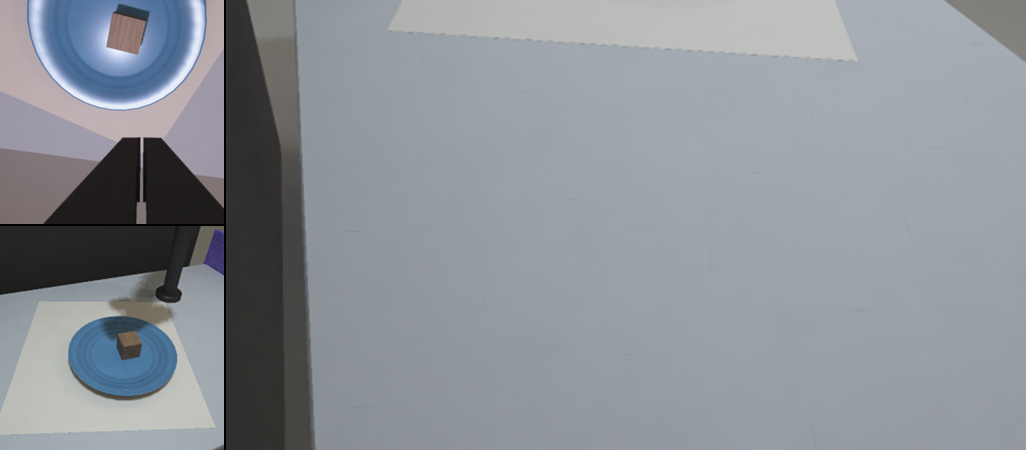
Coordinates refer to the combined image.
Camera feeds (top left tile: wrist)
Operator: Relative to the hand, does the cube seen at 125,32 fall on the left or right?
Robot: Left.
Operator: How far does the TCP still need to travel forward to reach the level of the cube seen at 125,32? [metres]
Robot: 0.260 metres.
